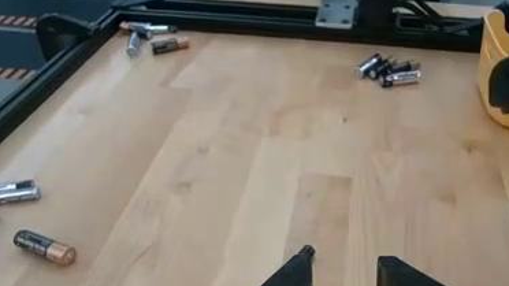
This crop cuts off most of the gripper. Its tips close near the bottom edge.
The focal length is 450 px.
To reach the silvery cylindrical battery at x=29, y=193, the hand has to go left.
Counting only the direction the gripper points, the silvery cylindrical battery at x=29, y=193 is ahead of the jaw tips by 25.8 cm.
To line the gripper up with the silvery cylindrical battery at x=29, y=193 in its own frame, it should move 25.0 cm left and 6.7 cm down.
